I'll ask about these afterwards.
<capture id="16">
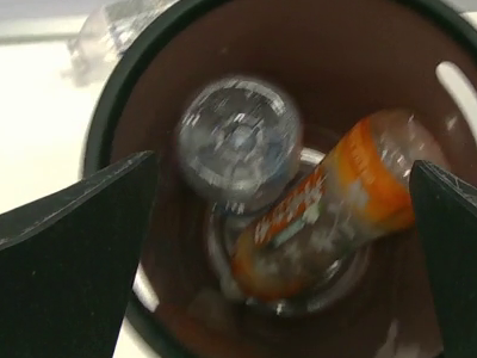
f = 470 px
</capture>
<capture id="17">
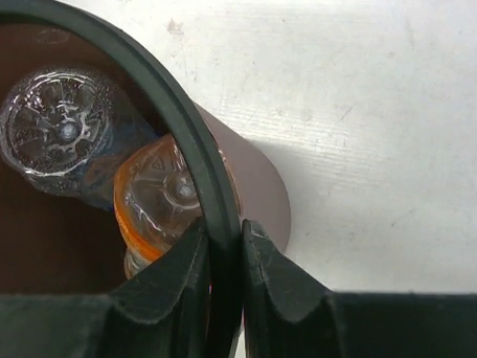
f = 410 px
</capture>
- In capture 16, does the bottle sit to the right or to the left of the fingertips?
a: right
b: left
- a
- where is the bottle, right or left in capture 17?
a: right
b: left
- b
